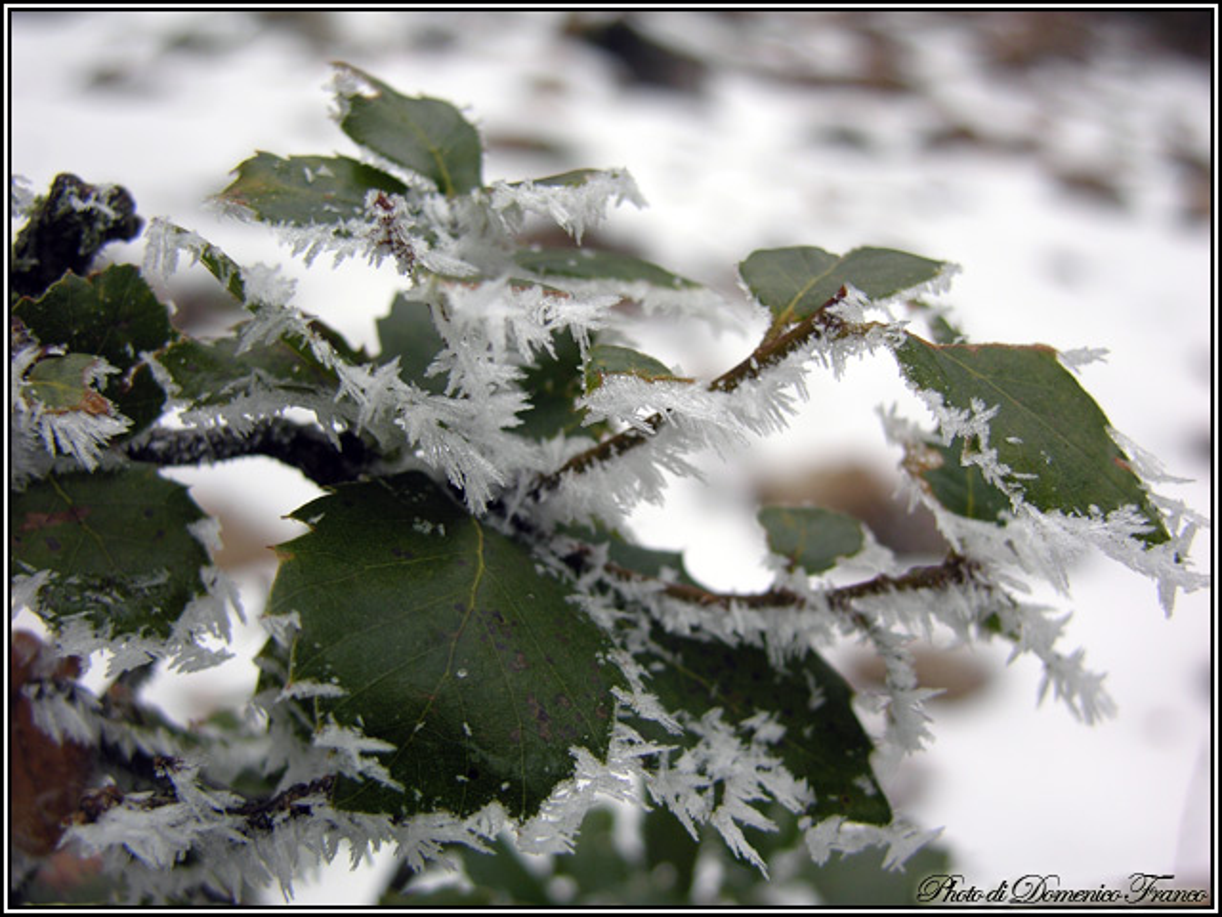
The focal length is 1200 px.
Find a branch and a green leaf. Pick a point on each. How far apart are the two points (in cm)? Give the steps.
Branch: at (835, 597), depth: about 14.9 cm
Green leaf: at (442, 650), depth: about 11.8 cm
Gap in the image plane: about 4.5 cm
Depth gap = 14.9 - 11.8 = 3.1 cm
Straight-line distance = sqrt(gap in the image plane^2 + depth gap^2) = sqrt(4.5^2 + 3.1^2) = 5.5 cm
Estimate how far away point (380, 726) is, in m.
0.12
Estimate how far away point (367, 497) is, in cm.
12.7
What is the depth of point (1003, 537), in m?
0.14
